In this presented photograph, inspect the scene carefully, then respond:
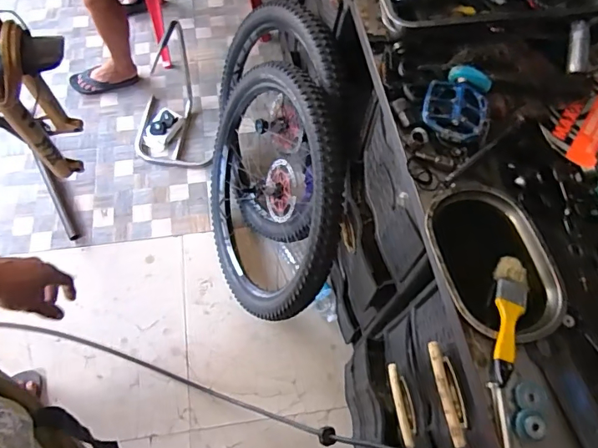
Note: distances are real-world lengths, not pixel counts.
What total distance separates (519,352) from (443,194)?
0.749ft

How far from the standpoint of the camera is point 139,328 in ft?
4.758

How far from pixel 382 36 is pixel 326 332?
0.875m

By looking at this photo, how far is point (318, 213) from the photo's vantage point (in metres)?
1.034

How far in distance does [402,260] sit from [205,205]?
89.2cm

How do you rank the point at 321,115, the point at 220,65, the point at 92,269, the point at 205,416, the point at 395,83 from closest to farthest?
1. the point at 395,83
2. the point at 321,115
3. the point at 205,416
4. the point at 92,269
5. the point at 220,65

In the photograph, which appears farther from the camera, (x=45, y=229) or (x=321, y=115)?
(x=45, y=229)

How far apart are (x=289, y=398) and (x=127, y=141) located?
3.495 feet

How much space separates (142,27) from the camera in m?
1.943

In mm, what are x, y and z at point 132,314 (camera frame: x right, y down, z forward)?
(-523, 280, 1468)

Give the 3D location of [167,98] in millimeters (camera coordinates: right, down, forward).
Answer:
(-520, -495, 1793)

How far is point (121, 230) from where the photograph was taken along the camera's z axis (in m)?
1.563

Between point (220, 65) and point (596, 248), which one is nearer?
point (596, 248)

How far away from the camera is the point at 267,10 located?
1.224m

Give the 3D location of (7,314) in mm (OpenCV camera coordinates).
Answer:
(-880, 271, 1399)

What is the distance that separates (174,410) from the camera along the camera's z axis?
1354 mm

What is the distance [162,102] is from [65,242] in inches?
25.47

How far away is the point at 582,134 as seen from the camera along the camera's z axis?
74.2 centimetres

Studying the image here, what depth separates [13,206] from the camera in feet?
5.089

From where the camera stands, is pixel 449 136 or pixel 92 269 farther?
pixel 92 269

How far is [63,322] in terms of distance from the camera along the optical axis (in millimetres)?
1419

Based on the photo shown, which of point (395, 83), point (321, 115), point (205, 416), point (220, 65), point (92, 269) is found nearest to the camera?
point (395, 83)

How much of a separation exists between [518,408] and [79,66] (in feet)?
6.234
